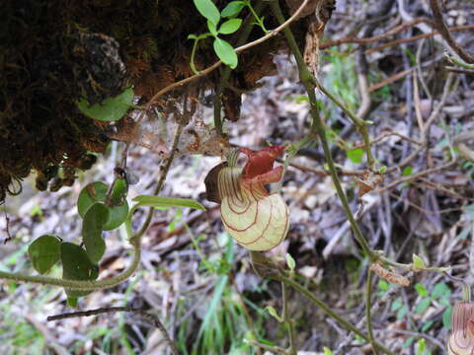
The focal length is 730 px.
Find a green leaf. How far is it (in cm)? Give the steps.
Position in the image: (168, 202)
Edge pixels: (133, 199), (204, 207)
Apparent span = sqrt((204 - 133)^2 + (207 - 199)^2) = 71 px
Real span: about 2.5 cm
Depth = focal length * real span / apparent span = 730 * 2.5 / 71 = 25.7 cm
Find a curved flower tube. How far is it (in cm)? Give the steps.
Position in the image: (254, 200)
Edge pixels: (248, 149), (258, 249)
Apparent span = sqrt((258 - 248)^2 + (249 - 149)^2) = 100 px
Real span: about 3.5 cm
Depth = focal length * real span / apparent span = 730 * 3.5 / 100 = 25.6 cm
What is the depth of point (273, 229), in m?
0.245
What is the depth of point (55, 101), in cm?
24.1
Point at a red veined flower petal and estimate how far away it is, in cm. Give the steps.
Position in the image: (261, 162)
Edge pixels: (242, 175), (283, 147)
Apparent span = sqrt((283 - 242)^2 + (175 - 147)^2) = 50 px
Real span: about 1.7 cm
Depth = focal length * real span / apparent span = 730 * 1.7 / 50 = 24.8 cm
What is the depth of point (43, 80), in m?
0.233
